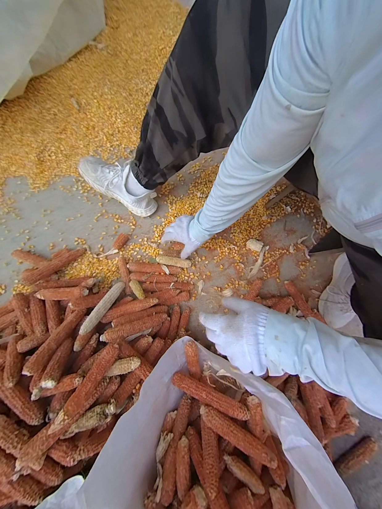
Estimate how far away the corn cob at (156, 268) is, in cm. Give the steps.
Edge pixels: (127, 265), (180, 269)
Physical size ≈ 17.8 cm
Size in pixels = √((180 − 127)² + (269 − 265)²) = 53 px
Focal length ≈ 180 px
Distance = focal length × physical size ÷ size in pixels = 180 × 17.8 ÷ 53 = 60.5 cm
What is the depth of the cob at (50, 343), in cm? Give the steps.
Edge pixels: (83, 309), (26, 375)
Physical size ≈ 21.3 cm
Size in pixels = √((83 − 26)² + (375 − 309)²) = 87 px
Distance = focal length × physical size ÷ size in pixels = 180 × 21.3 ÷ 87 = 44.1 cm
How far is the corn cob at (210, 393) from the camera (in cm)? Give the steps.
Edge pixels: (172, 376), (249, 418)
Physical size ≈ 19.1 cm
Size in pixels = √((249 − 172)² + (418 − 376)²) = 88 px
Distance = focal length × physical size ÷ size in pixels = 180 × 19.1 ÷ 88 = 39.1 cm
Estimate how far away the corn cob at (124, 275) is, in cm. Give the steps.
Edge pixels: (120, 255), (129, 294)
Physical size ≈ 12.8 cm
Size in pixels = √((129 − 120)² + (294 − 255)²) = 40 px
Distance = focal length × physical size ÷ size in pixels = 180 × 12.8 ÷ 40 = 57.6 cm
